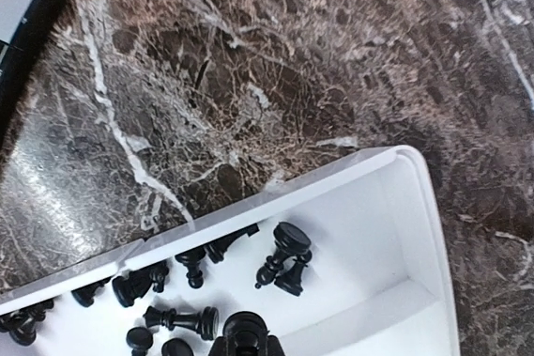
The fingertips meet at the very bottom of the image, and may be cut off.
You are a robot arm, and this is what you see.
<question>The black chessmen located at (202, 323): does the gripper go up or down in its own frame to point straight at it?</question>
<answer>down</answer>
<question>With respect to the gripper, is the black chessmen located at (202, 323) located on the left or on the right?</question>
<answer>left</answer>
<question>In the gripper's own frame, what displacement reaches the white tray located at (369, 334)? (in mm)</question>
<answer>61 right, 40 down and 33 forward</answer>
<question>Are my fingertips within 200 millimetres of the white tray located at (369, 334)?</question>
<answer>yes</answer>
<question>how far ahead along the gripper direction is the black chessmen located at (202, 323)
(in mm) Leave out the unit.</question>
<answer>44</answer>
